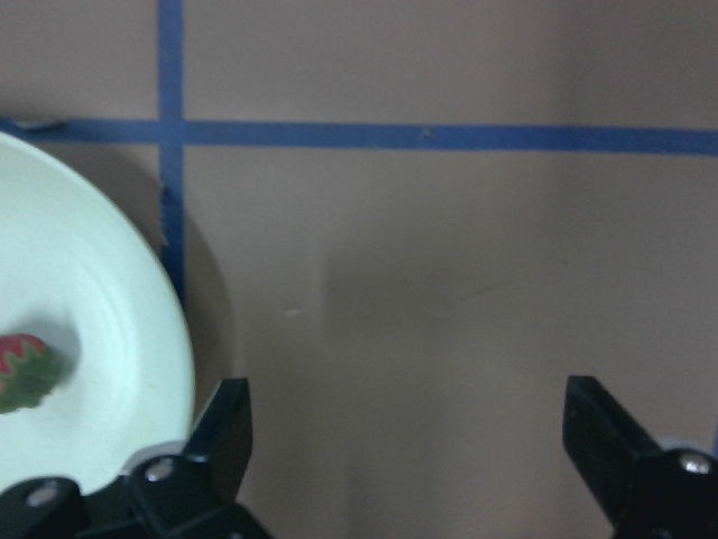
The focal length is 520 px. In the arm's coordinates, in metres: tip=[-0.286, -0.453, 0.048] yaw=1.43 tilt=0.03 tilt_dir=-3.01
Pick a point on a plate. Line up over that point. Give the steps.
Plate: pixel (85, 286)
Where the gripper would land: (400, 334)
Offset right in the picture ≈ -0.126 m
Offset up in the picture ≈ 0.024 m
Picture right, in the arm's axes = (cos(yaw), sin(yaw)) = (cos(1.43), sin(1.43)) = (0.140, 0.990)
Picture up, in the arm's axes = (-sin(yaw), cos(yaw)) = (-0.990, 0.140)
Move = offset right * picture right + offset up * picture up = -0.126 * (0.140, 0.990) + 0.024 * (-0.990, 0.140) = (-0.041, -0.121) m
Goal = tip + move = (-0.286, -0.453) + (-0.041, -0.121) = (-0.327, -0.574) m
Distance to move = sqrt((-0.041)^2 + (-0.121)^2) = 0.128 m
Lined up already (within 0.02 m)? 0.128 >= 0.02, so no
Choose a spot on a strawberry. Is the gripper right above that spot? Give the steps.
Strawberry: pixel (30, 371)
Where the gripper would land: (400, 334)
Offset right in the picture ≈ -0.152 m
Offset up in the picture ≈ -0.011 m
Picture right, in the arm's axes = (cos(yaw), sin(yaw)) = (cos(1.43), sin(1.43)) = (0.140, 0.990)
Picture up, in the arm's axes = (-sin(yaw), cos(yaw)) = (-0.990, 0.140)
Move = offset right * picture right + offset up * picture up = -0.152 * (0.140, 0.990) + (-0.011) * (-0.990, 0.140) = (-0.010, -0.152) m
Goal = tip + move = (-0.286, -0.453) + (-0.010, -0.152) = (-0.296, -0.605) m
Distance to move = sqrt((-0.010)^2 + (-0.152)^2) = 0.152 m
Lined up (within 0.02 m)? 0.152 >= 0.02, so no
